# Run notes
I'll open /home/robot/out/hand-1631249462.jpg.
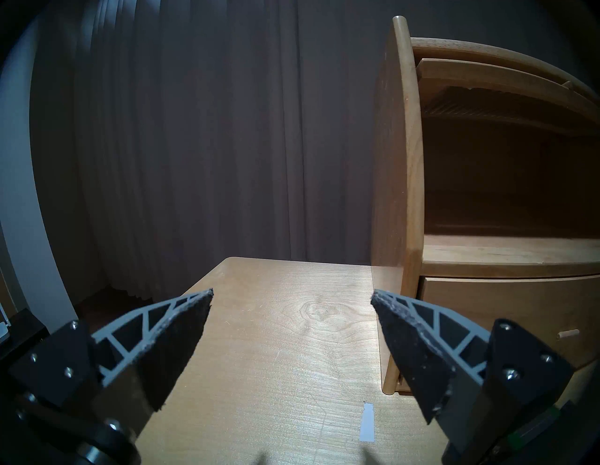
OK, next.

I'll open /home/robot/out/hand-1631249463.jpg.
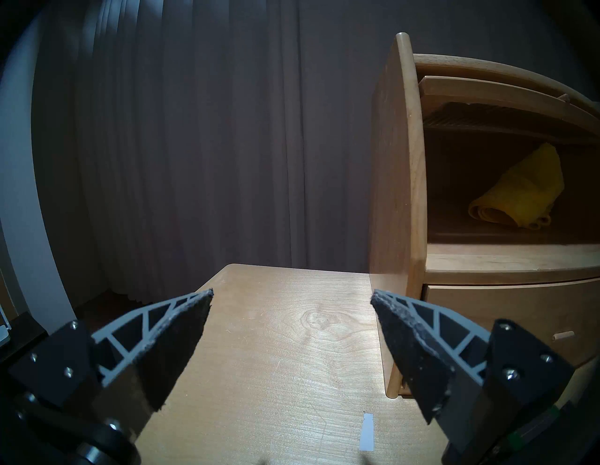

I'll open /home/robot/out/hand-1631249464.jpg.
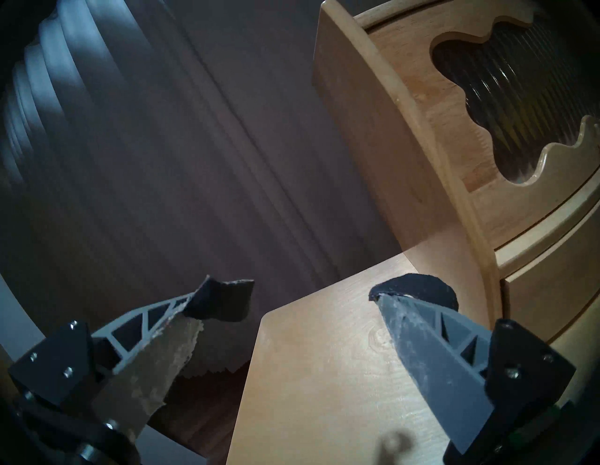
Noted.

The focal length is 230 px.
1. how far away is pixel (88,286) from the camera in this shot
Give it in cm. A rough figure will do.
~131 cm.
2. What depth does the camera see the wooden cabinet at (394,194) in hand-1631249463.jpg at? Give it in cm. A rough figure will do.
~26 cm.
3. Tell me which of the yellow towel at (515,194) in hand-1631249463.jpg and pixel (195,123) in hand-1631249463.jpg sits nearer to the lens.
The yellow towel at (515,194) in hand-1631249463.jpg.
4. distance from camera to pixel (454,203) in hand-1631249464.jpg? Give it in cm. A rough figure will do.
~14 cm.
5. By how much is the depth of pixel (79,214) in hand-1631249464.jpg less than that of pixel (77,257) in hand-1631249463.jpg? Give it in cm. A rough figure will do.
31 cm.
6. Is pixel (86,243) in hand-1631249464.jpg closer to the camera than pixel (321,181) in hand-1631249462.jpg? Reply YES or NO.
NO.
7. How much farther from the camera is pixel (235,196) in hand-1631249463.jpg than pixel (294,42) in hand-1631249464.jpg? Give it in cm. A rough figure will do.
37 cm.
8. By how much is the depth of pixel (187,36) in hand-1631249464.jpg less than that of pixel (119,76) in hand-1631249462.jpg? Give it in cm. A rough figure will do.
34 cm.
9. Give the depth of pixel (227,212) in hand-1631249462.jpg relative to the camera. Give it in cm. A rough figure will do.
~119 cm.
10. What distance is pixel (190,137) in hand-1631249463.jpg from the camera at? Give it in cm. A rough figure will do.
~113 cm.
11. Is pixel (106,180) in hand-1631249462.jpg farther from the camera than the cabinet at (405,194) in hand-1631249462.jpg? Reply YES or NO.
YES.
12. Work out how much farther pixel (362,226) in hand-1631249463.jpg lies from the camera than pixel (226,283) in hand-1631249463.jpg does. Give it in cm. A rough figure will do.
~52 cm.
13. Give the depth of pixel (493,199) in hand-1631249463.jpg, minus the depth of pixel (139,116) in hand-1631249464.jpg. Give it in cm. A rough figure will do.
-64 cm.
